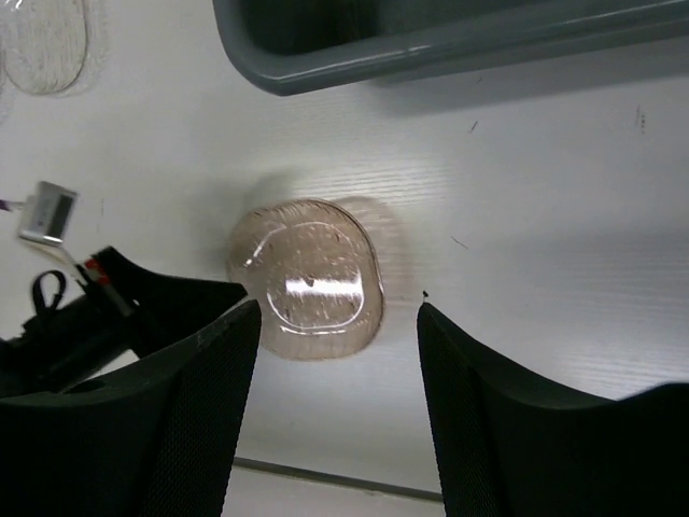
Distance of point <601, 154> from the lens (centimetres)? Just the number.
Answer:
31.9
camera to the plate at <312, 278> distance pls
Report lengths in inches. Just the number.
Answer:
14.3
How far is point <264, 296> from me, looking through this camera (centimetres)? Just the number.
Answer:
38.9
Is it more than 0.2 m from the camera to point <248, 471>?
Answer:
yes
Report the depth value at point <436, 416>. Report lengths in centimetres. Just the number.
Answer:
11.4
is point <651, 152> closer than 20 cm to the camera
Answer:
no
